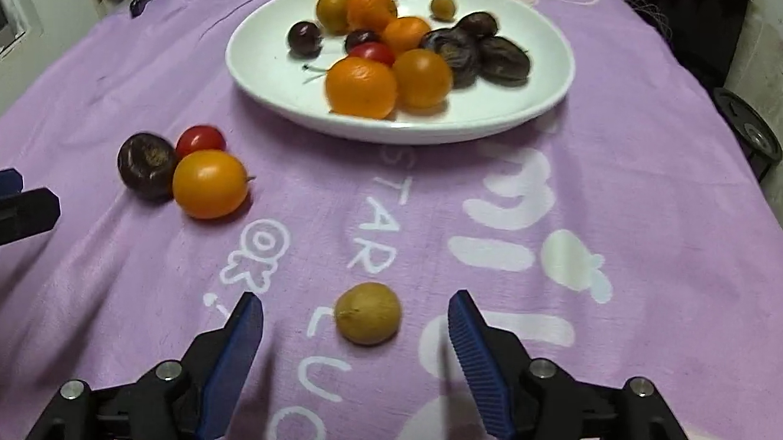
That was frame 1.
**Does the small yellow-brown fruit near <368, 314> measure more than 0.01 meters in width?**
yes

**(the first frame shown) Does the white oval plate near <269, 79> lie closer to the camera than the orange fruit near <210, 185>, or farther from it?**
farther

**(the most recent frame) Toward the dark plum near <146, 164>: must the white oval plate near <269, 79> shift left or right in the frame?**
left

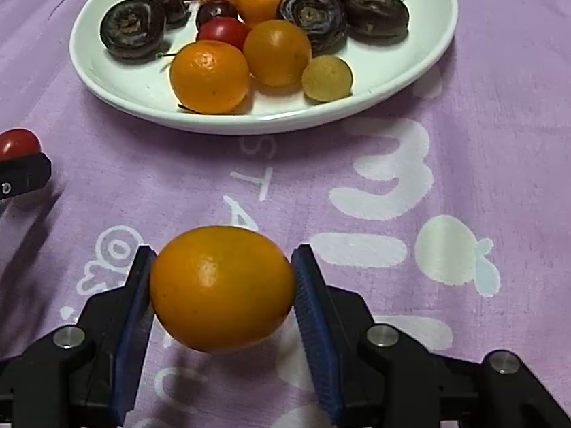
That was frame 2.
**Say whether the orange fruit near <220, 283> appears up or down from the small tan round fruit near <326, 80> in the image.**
down

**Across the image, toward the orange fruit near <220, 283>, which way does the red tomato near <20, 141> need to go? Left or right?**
right

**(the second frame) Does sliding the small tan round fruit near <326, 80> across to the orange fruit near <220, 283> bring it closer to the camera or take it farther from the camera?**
closer

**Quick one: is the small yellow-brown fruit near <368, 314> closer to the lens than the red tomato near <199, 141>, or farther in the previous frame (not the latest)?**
closer

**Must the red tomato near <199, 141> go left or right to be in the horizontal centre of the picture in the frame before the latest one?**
right

